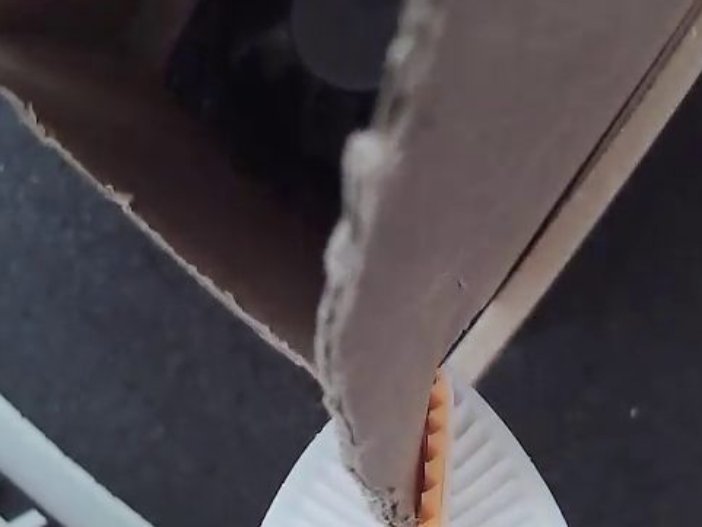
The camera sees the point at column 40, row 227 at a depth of 11 in.
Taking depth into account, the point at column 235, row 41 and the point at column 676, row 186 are 5 in apart.
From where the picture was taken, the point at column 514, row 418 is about 9 in away.
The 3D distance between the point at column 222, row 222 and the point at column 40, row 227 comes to 6 in.
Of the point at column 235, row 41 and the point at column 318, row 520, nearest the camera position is the point at column 318, row 520.
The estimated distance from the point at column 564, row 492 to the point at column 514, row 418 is 1 in.
